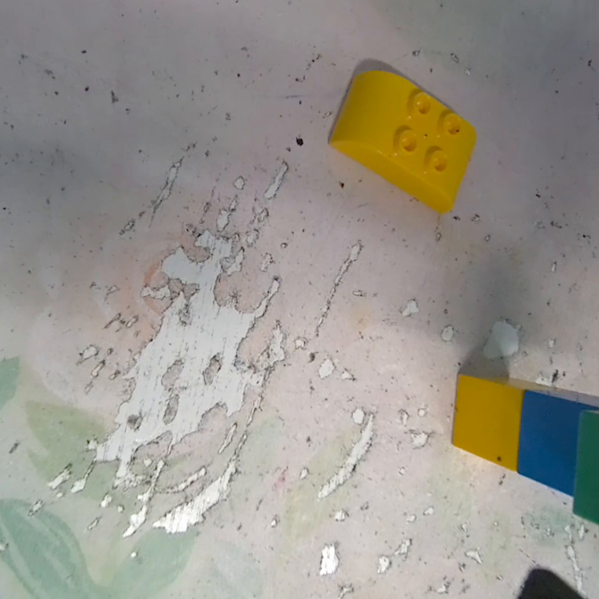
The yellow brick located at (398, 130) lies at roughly 212 mm from the camera.
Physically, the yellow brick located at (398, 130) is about 59 mm in length.
